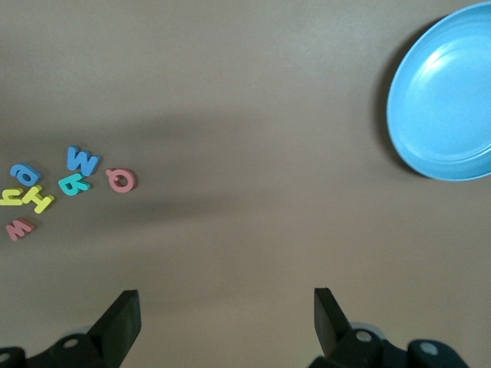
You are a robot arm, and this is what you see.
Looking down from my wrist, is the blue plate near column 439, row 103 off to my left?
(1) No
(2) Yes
1
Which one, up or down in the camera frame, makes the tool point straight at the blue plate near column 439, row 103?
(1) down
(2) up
2
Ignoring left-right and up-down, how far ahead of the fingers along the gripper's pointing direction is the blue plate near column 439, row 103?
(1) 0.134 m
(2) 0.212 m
2
